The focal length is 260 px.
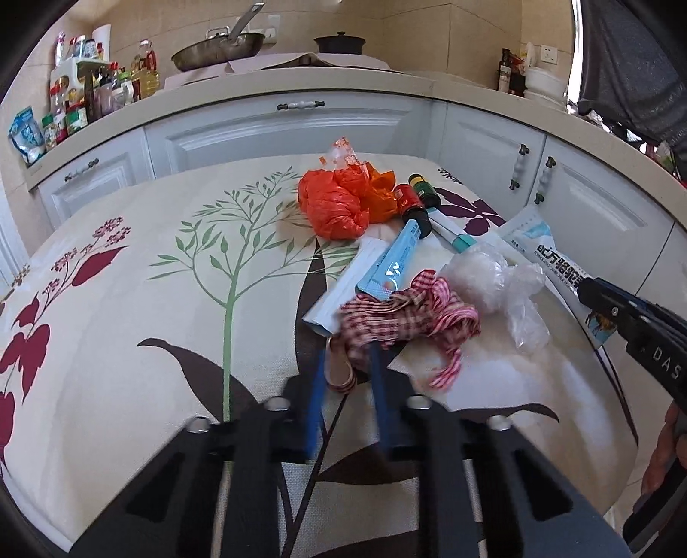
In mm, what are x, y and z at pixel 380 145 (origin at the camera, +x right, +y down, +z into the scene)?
(98, -425, 697)

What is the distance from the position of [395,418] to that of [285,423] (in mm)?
33

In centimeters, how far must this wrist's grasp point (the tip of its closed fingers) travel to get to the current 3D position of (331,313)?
2.4

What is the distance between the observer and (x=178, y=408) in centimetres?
10.1

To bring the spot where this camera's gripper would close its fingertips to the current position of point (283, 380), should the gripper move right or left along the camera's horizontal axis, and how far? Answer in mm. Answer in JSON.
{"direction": "left", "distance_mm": 31}

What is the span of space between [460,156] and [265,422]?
79.7 cm

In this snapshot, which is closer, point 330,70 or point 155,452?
point 155,452

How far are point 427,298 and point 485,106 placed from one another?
649mm

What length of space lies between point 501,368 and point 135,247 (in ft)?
1.063

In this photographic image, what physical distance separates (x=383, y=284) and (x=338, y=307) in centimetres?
3.3

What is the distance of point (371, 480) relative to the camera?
0.086 meters

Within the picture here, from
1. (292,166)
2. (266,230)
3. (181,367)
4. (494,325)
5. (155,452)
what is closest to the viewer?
(155,452)

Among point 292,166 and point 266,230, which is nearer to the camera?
point 266,230

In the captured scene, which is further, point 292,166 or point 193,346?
point 292,166

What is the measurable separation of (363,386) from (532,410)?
0.094 metres

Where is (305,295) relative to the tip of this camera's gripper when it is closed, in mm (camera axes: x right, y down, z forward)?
(-25, -30, 32)

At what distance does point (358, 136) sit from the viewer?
2.144 feet

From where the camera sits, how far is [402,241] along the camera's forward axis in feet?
0.597

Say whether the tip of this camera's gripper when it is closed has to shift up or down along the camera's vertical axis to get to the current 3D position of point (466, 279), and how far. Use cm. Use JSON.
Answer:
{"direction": "up", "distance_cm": 4.0}

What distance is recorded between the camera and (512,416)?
0.337 ft

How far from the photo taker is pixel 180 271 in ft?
0.575

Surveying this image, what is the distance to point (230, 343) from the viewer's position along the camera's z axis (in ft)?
0.437

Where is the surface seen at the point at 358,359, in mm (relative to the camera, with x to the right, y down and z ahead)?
(5, 33, 119)

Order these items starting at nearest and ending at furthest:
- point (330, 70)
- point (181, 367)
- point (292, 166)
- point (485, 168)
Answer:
point (181, 367) → point (292, 166) → point (330, 70) → point (485, 168)

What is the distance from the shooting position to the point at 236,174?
1.104 feet

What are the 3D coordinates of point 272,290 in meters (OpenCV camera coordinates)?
(-0.048, 0.002, 0.164)

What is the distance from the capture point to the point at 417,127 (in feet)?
2.281
